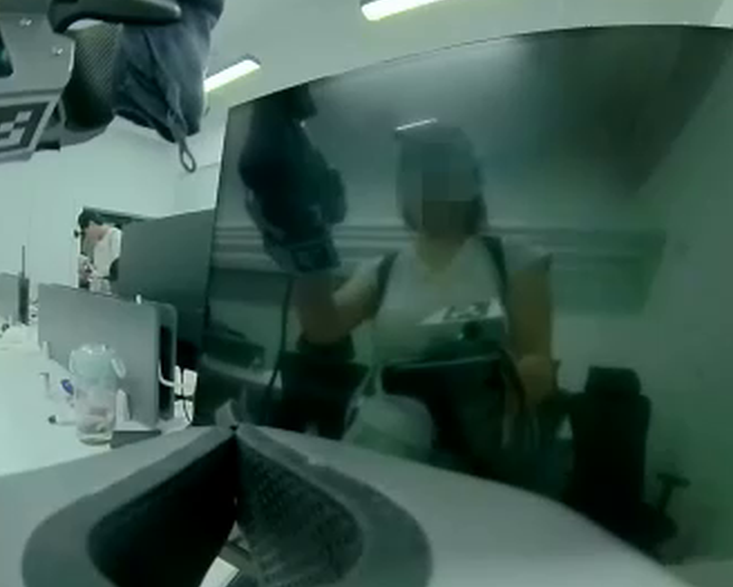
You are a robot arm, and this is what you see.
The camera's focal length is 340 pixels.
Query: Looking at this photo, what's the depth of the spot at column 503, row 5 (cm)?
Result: Estimated at 229.0 centimeters.
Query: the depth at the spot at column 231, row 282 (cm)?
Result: Its depth is about 22.7 centimeters.
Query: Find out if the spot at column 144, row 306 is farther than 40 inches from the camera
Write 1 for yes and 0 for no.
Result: 0
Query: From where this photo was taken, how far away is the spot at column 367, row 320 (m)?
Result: Roughly 0.201 meters from the viewpoint.
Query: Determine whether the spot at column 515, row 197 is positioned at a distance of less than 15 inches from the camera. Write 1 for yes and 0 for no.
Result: 1
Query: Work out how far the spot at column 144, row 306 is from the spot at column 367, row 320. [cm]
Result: It comes to 51.3 centimeters.
